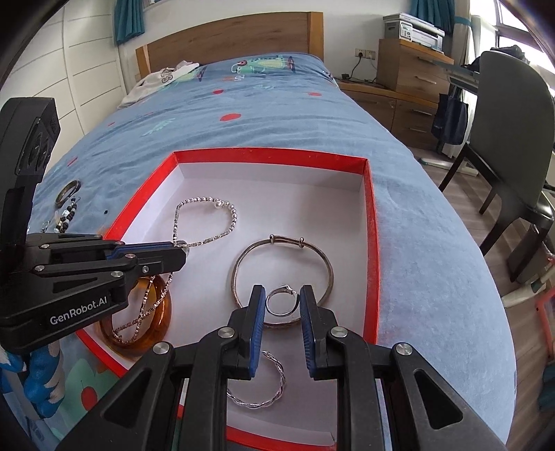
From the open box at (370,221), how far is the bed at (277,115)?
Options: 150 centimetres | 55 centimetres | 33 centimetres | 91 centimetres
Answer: 33 centimetres
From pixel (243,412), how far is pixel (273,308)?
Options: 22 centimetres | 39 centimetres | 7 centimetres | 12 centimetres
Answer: 7 centimetres
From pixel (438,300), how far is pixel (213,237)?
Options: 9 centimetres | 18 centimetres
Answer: 18 centimetres
